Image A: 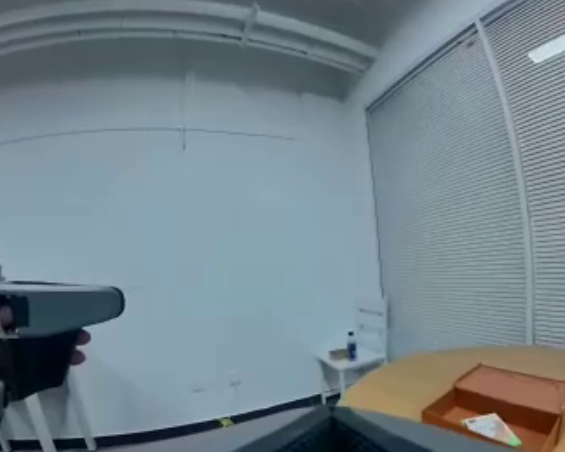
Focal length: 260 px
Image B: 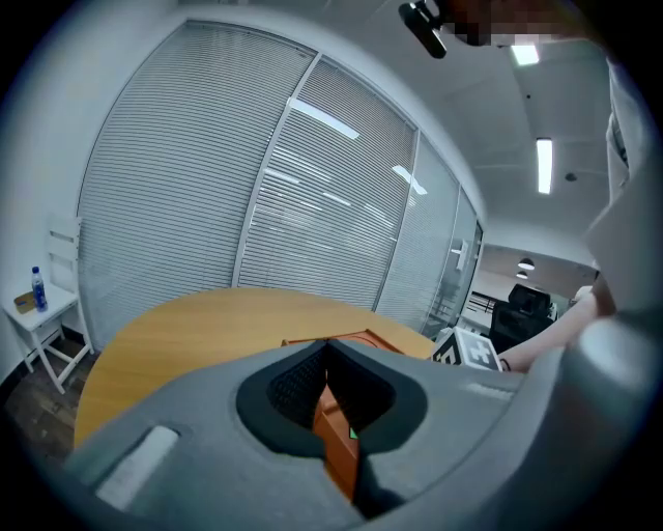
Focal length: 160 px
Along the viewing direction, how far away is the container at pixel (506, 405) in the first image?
Approximately 0.31 meters

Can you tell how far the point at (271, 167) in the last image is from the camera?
Approximately 0.72 meters

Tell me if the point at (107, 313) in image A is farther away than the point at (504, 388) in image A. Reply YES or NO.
NO

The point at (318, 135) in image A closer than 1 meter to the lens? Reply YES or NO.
NO

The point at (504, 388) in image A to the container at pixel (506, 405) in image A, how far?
Approximately 0.05 meters

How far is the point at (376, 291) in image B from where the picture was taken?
Approximately 1.29 meters

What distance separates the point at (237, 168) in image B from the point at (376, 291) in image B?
Approximately 1.30 meters

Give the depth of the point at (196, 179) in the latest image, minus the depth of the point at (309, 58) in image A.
-1.44 meters

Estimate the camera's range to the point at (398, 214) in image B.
Approximately 1.23 meters

